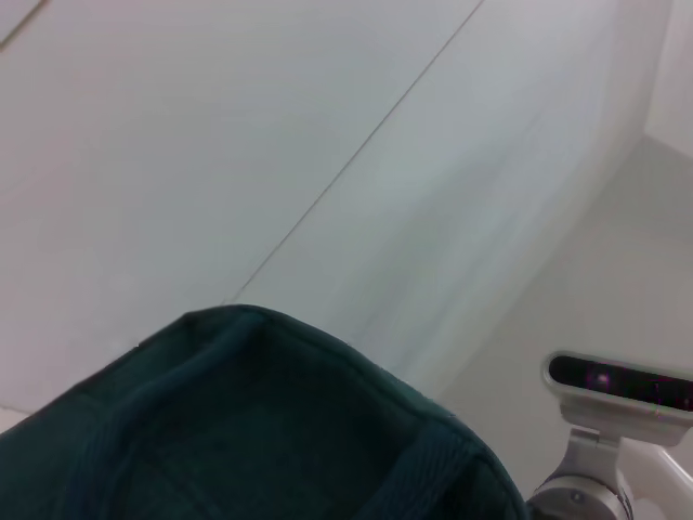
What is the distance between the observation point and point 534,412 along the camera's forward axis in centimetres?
156.8

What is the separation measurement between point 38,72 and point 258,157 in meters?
0.228

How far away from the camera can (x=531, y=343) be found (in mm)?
1616

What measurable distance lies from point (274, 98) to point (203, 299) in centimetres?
22.4

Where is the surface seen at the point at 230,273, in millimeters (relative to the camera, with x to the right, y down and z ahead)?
(-114, 11, 684)

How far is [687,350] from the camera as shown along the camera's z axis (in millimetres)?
1527

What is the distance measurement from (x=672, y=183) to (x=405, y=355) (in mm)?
863

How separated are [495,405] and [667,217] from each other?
62.0 centimetres

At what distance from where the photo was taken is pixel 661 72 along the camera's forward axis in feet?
4.703

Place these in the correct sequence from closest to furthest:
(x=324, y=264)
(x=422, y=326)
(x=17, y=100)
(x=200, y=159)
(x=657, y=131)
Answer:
(x=17, y=100) → (x=200, y=159) → (x=324, y=264) → (x=422, y=326) → (x=657, y=131)

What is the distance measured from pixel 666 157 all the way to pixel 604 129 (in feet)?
1.285

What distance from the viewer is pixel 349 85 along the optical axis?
0.644 m

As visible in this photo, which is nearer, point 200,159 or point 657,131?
point 200,159

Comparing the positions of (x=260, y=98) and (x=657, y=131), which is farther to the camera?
(x=657, y=131)

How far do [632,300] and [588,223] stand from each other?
0.216 meters

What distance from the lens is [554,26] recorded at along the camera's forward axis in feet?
2.971

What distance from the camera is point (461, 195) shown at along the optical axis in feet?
3.320

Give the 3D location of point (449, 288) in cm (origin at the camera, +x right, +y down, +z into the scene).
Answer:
(20.5, 4.9, 123.2)

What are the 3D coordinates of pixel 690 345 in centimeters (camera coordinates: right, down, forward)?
(80.3, 18.9, 152.8)

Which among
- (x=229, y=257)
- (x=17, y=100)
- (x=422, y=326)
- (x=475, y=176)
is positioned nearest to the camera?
(x=17, y=100)

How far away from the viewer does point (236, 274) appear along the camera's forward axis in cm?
69.5

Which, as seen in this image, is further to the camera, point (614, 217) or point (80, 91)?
point (614, 217)

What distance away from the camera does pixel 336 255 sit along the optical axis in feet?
2.718
